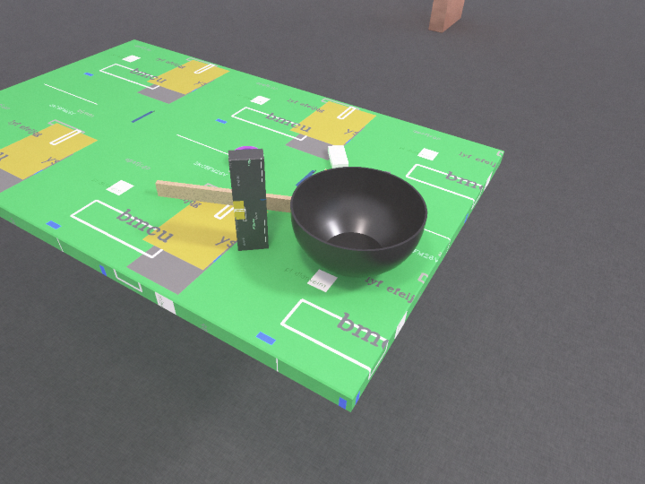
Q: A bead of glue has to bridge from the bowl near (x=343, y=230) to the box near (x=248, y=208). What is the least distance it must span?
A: 3 centimetres
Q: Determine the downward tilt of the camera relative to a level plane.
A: 42 degrees
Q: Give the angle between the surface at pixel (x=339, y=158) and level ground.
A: 0 degrees
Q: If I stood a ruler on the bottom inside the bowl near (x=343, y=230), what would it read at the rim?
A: 8 centimetres
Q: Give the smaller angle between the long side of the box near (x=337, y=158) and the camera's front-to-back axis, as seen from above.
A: 9 degrees
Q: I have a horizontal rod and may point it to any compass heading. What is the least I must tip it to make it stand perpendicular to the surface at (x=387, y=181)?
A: 3 degrees
